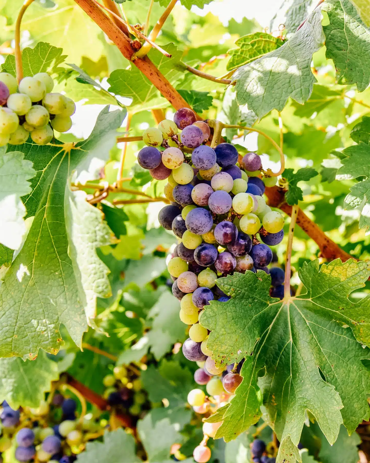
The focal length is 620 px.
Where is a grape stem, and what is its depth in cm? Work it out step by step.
Position in the image: (289, 252)
Edge pixels: (286, 299), (295, 204)
Apparent span = √((295 − 286)² + (299 − 204)²) = 95 px
Actual span ≈ 5.2 cm
Distance from the camera = focal length × actual span ÷ apparent span = 620 × 5.2 ÷ 95 = 33.9 cm
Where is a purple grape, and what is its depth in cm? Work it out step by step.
Position in the image: (199, 221)
Edge pixels: (185, 222), (212, 219)
Apparent span = √((212 − 185)² + (222 − 219)²) = 27 px
Actual span ≈ 1.3 cm
Distance from the camera = focal length × actual span ÷ apparent span = 620 × 1.3 ÷ 27 = 29.9 cm
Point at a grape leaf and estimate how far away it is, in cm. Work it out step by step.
Position in the image: (281, 71)
Edge pixels: (248, 106), (322, 27)
Apparent span = √((322 − 248)² + (106 − 27)²) = 108 px
Actual span ≈ 5.4 cm
Distance from the camera = focal length × actual span ÷ apparent span = 620 × 5.4 ÷ 108 = 31.0 cm
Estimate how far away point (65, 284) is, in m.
0.31
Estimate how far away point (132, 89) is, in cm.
35.7
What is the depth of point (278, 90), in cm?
30.6
